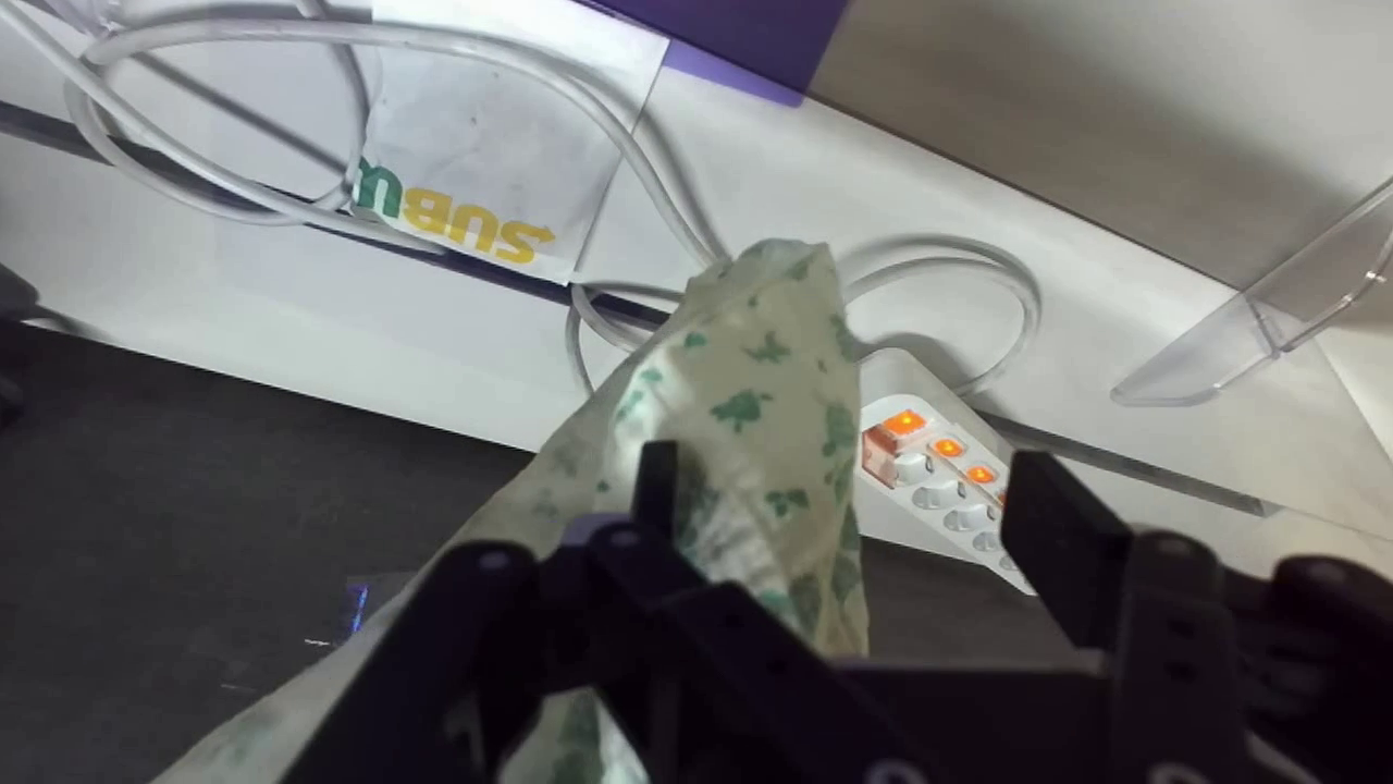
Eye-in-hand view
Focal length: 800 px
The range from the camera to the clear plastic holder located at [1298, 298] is 46 cm.
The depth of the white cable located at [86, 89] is 36 cm.
